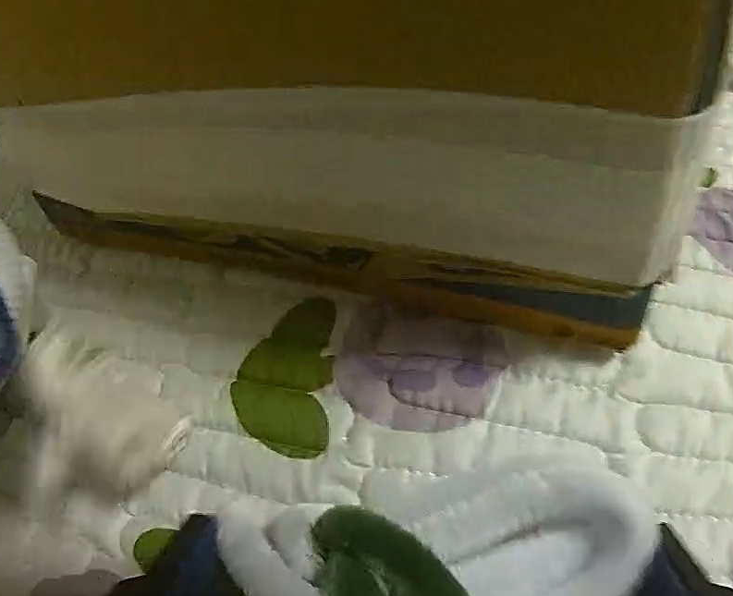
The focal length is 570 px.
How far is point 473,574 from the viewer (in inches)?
3.67

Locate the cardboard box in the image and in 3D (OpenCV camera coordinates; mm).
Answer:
(358, 7), at (-2, -47, 83)

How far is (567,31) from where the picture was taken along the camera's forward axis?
0.239ft

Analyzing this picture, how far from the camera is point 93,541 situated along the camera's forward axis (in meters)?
0.130

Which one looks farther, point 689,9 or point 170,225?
point 170,225

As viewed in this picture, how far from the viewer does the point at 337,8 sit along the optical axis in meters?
0.084

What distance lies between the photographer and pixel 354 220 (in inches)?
4.89

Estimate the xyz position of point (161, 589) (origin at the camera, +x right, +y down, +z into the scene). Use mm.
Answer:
(-34, 45, 78)

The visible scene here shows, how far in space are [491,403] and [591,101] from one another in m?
0.077

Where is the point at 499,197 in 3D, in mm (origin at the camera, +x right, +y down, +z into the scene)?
(24, -19, 103)

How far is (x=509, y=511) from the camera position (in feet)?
0.325

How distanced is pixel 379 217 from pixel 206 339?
0.070 meters

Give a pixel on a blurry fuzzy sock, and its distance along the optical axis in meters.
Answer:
(432, 580), 0.086 meters

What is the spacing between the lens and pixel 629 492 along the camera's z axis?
0.094 m

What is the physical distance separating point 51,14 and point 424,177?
9.6 centimetres

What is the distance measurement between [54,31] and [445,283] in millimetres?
114

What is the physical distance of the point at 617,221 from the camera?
0.096 m

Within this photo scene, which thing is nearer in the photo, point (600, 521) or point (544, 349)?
point (600, 521)
